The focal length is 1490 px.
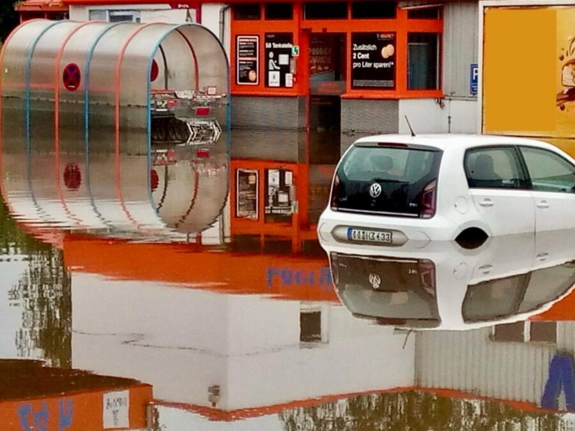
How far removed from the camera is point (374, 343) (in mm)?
10794

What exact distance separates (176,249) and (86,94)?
61.9 ft

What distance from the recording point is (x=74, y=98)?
3483 centimetres

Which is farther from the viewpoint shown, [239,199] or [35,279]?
[239,199]

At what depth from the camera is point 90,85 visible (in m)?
34.1

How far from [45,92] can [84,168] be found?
9825 mm

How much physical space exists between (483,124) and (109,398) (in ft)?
77.8

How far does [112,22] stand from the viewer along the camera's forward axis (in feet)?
124

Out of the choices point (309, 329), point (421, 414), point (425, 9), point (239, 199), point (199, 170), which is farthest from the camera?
point (425, 9)

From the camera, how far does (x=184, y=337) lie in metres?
11.1

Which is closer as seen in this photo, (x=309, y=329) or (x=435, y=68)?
(x=309, y=329)

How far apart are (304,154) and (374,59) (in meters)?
5.36

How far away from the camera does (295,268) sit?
14633 mm

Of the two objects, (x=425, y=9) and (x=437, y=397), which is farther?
(x=425, y=9)

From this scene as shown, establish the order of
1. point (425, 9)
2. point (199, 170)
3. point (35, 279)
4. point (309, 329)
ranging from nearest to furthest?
point (309, 329) → point (35, 279) → point (199, 170) → point (425, 9)

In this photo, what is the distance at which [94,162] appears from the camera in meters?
27.7

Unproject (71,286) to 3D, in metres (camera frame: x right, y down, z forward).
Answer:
(-1.96, 0.65, 13.55)

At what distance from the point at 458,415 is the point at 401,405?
17.2 inches

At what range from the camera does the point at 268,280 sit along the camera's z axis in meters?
13.9

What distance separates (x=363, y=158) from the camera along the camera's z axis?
618 inches

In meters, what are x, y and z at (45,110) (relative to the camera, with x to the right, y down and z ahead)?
(-5.85, -2.54, 35.87)

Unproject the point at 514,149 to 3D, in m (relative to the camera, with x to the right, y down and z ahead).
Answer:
(2.48, -0.73, 16.22)

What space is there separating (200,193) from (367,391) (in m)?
13.1
